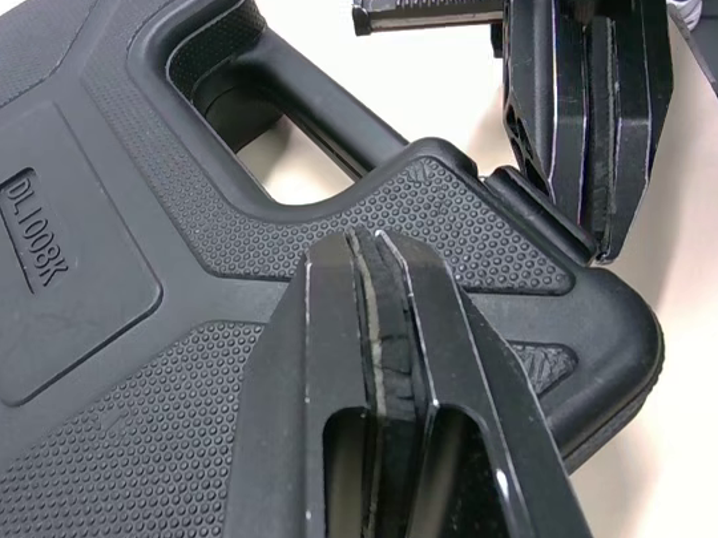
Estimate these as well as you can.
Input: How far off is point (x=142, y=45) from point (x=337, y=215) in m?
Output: 0.093
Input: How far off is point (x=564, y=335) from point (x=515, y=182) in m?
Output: 0.039
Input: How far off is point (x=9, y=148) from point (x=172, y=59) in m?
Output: 0.054
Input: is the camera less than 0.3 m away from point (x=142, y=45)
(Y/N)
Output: Y
